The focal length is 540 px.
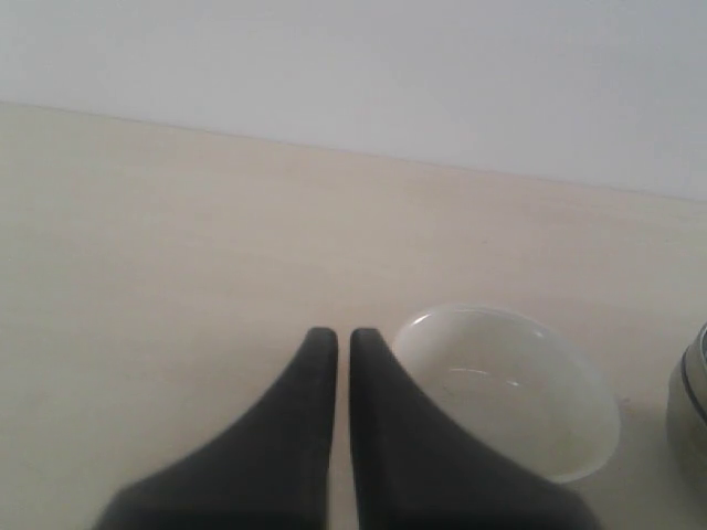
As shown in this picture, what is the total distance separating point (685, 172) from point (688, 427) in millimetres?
458

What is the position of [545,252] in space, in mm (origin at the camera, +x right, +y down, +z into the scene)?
(192, 12, 540)

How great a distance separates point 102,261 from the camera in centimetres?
44.7

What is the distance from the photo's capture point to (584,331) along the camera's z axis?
0.442 meters

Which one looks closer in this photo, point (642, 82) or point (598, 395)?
point (598, 395)

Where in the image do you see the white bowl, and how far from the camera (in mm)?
[507,389], 366 mm

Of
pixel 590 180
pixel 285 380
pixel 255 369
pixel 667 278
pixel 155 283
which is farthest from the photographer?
pixel 590 180

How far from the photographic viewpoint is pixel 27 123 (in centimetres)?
65.0

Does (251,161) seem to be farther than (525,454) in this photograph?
Yes

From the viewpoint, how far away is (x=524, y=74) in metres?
0.616

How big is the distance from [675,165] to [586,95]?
0.150m

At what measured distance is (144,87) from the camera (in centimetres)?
66.4

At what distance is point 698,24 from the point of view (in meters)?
0.569

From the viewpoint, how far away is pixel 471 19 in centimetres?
58.7

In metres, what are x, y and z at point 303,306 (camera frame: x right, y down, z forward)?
(-0.038, 0.052, 0.428)

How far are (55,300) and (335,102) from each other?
38.2 cm

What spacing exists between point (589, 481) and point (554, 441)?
2.9 cm

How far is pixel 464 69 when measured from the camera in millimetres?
618
